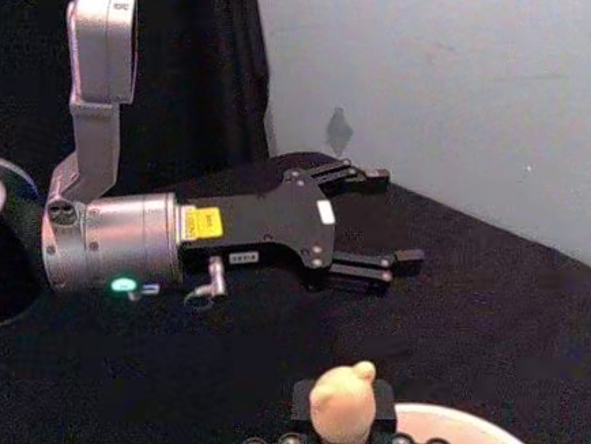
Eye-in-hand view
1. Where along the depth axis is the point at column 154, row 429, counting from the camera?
approximately 14.5 inches
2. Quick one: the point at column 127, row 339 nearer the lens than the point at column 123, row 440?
no
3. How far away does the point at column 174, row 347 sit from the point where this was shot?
approximately 17.6 inches
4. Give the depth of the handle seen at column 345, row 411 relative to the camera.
approximately 5.2 inches
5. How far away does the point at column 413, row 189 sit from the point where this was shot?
approximately 27.5 inches
